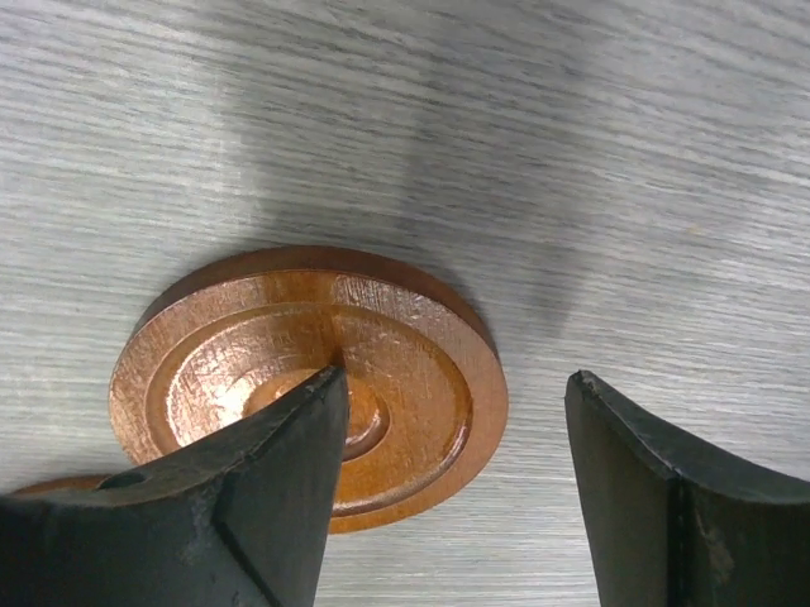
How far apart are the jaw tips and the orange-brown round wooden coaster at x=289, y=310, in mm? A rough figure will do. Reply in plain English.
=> The gap between the jaw tips and the orange-brown round wooden coaster at x=289, y=310 is about 47mm.
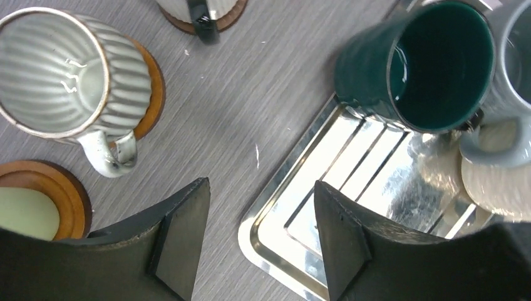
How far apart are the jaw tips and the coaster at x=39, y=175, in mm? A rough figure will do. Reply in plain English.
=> The gap between the jaw tips and the coaster at x=39, y=175 is about 241mm.
